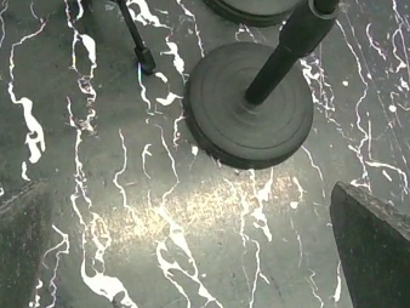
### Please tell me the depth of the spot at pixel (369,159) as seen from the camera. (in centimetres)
About 41.1 centimetres.

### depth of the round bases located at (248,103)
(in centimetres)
Roughly 38.5 centimetres from the viewpoint.

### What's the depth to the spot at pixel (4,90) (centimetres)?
About 36.3 centimetres.

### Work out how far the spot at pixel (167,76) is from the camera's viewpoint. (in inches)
Depth: 15.5 inches.

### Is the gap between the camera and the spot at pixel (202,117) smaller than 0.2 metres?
No

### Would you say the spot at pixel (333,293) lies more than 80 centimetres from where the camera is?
No

